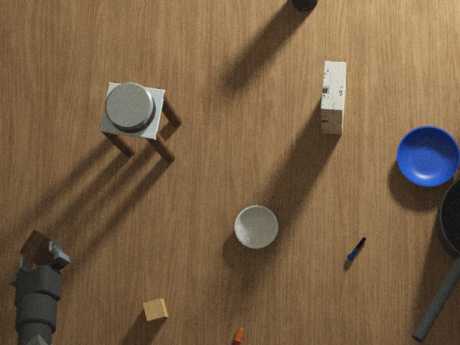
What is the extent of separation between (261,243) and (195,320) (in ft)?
0.626

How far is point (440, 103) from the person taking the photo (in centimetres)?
175.4

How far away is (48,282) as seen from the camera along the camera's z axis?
160.7 cm

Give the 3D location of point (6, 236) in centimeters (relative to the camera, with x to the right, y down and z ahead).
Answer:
(-43.8, 12.6, 180.0)

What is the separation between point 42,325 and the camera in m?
1.567

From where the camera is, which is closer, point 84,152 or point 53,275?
point 53,275

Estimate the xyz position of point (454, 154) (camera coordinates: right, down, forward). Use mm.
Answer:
(418, -33, 1715)

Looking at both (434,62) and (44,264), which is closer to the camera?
(44,264)

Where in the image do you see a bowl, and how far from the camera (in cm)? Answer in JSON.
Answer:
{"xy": [428, 156], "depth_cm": 173.3}

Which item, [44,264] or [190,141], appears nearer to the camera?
[44,264]

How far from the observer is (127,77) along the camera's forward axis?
1838 mm

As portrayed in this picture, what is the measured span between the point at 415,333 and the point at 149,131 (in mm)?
573

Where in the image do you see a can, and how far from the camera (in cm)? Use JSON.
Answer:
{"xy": [130, 108], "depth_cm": 158.6}

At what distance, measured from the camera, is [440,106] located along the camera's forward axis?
175.3 cm

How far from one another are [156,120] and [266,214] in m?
0.290

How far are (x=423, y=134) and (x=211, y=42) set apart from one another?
453 millimetres

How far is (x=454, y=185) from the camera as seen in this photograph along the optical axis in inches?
65.28

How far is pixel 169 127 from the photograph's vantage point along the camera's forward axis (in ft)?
5.928

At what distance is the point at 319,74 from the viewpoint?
1.794 m
